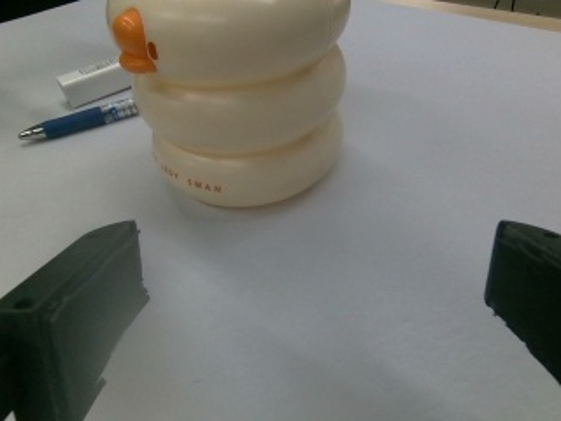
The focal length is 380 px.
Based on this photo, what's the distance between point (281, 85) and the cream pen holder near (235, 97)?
1.9 centimeters
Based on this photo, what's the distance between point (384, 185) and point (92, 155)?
17.6 centimeters
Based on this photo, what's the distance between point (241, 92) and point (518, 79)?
22.8 centimeters
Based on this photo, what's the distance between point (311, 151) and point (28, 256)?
14.2 centimeters
